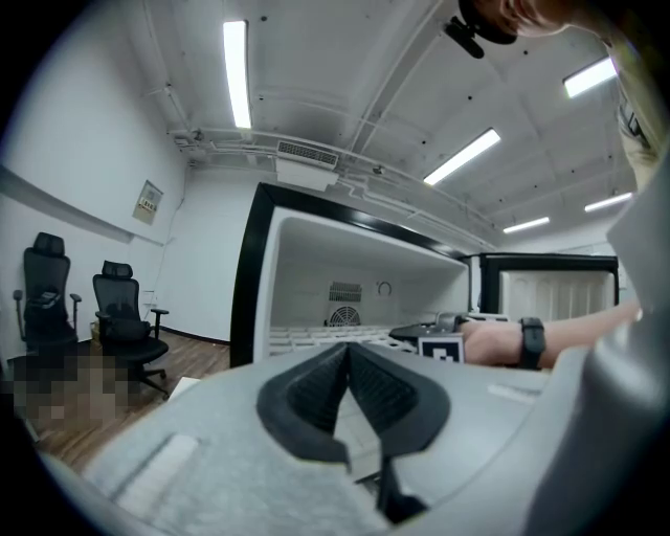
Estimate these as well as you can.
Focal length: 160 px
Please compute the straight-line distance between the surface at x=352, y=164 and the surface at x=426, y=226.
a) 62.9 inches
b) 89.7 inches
b) 89.7 inches

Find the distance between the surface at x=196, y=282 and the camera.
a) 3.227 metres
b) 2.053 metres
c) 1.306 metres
b) 2.053 metres

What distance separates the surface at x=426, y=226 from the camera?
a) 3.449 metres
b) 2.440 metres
a) 3.449 metres

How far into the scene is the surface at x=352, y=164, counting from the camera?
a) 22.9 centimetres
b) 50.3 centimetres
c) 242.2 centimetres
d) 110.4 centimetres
c) 242.2 centimetres

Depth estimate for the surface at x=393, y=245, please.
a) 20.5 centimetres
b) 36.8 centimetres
a) 20.5 centimetres

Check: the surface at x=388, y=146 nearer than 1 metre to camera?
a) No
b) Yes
a) No

